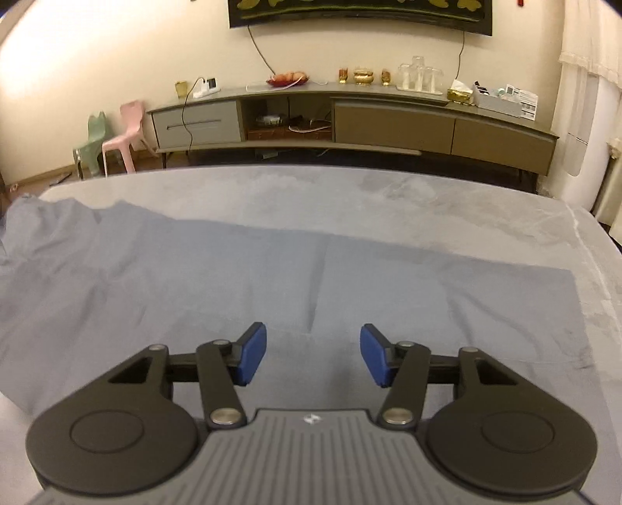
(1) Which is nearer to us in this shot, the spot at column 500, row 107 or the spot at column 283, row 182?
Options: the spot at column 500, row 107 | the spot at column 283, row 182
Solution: the spot at column 283, row 182
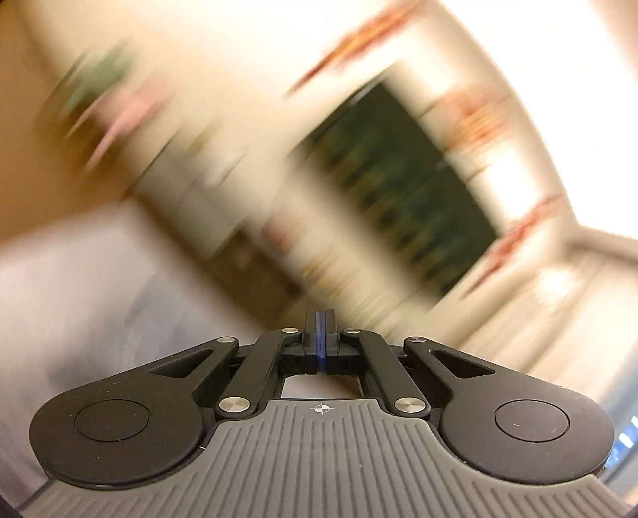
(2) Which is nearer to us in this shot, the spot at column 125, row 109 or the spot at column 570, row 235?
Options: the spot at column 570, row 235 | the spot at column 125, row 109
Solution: the spot at column 125, row 109
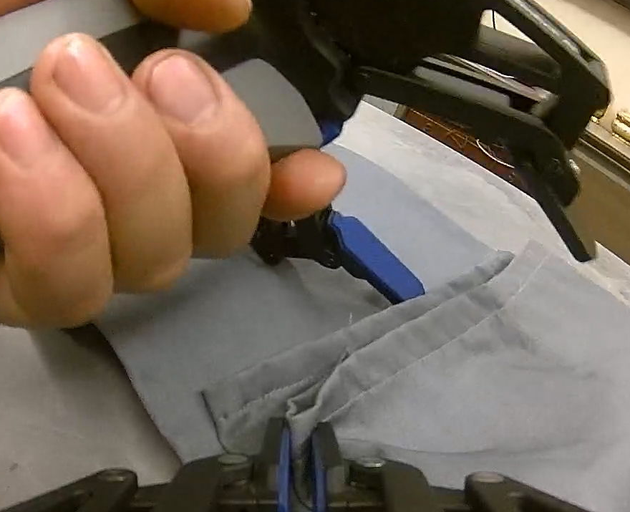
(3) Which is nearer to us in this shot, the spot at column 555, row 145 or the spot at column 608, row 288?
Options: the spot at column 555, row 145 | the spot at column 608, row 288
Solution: the spot at column 555, row 145
